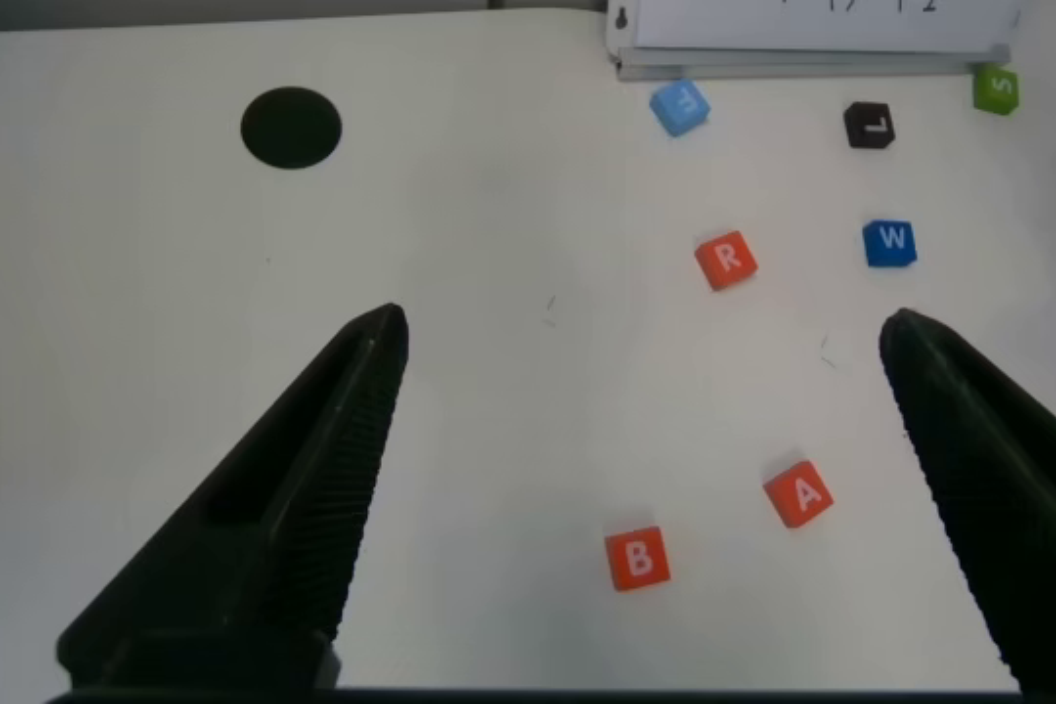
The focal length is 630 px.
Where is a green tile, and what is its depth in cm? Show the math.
Position in the image: (994, 87)
Endpoints: (996, 65), (996, 114)
Size in pixels = 114 − 65 = 49 px
True size ≈ 3.8 cm
Distance from the camera = focal length × true size / size in pixels = 630 × 3.8 / 49 = 48.9 cm
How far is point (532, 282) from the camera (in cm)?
39.4
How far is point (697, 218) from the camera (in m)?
0.429
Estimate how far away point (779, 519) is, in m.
0.385
